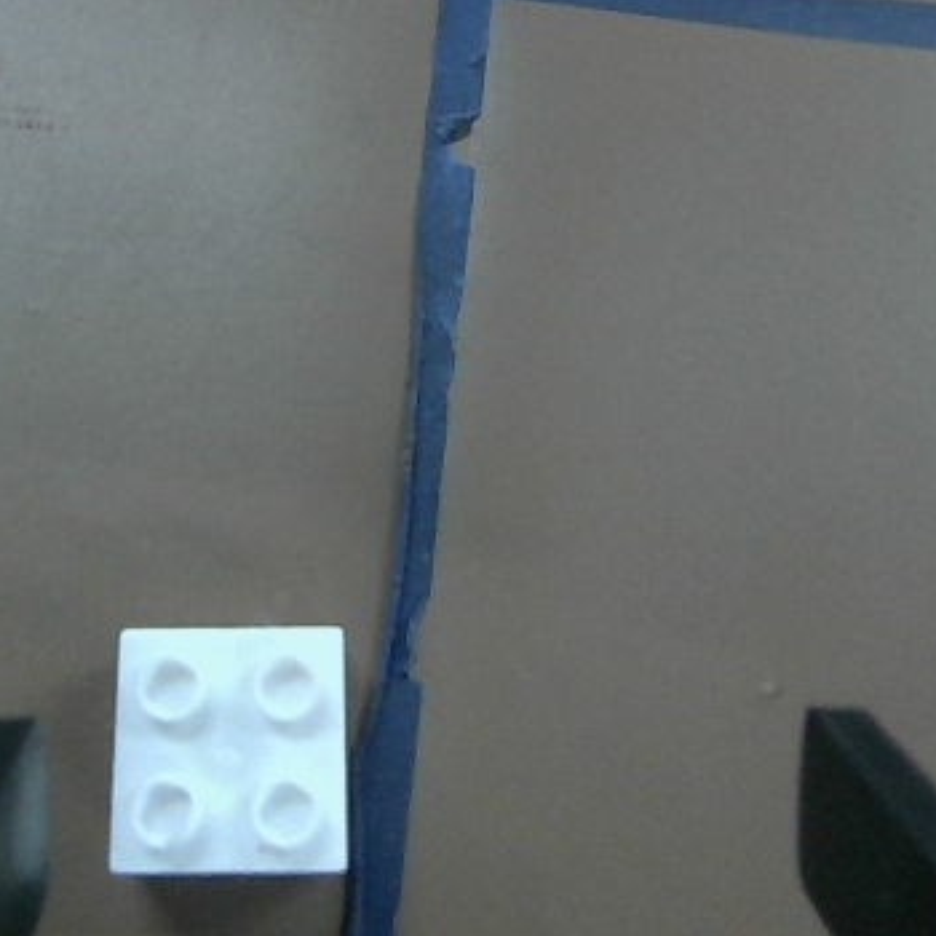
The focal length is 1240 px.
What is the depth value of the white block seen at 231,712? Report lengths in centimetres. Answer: 17.0 centimetres
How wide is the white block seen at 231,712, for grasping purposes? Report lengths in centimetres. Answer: 3.1 centimetres
